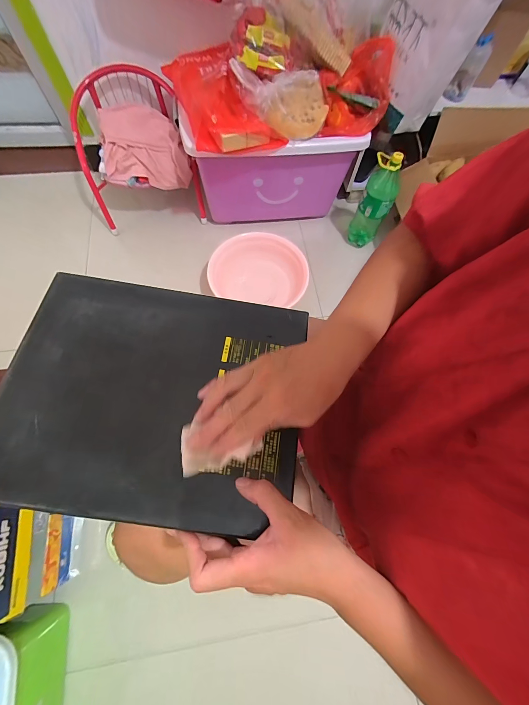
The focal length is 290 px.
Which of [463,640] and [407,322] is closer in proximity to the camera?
[463,640]

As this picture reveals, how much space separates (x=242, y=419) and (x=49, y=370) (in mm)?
200

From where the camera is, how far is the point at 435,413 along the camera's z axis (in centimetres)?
23.1

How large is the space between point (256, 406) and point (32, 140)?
69.73 inches

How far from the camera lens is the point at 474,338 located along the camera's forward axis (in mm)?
211

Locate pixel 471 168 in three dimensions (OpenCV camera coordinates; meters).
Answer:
(0.186, -0.165, 0.257)

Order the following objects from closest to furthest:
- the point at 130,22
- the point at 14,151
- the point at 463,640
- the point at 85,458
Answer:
1. the point at 463,640
2. the point at 85,458
3. the point at 130,22
4. the point at 14,151

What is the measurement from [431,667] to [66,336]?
1.385 ft

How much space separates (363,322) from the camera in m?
0.28

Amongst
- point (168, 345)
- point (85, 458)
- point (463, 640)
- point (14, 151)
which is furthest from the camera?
point (14, 151)

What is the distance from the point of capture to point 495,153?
247 millimetres

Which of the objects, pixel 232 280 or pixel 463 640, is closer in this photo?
pixel 463 640

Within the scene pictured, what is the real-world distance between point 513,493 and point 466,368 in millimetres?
85

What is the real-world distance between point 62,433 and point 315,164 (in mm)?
991

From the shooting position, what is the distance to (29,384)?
27.5 centimetres

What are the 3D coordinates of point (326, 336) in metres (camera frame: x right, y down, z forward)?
(0.059, -0.015, 0.270)

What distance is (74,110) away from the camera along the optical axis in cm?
87.8

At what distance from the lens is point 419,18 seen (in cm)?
70.9

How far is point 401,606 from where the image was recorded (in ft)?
0.73

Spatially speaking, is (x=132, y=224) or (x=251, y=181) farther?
(x=132, y=224)

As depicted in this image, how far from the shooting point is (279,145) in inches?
32.20

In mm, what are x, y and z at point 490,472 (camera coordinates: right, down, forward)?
(157, 83, 198)

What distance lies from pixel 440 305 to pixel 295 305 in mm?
770
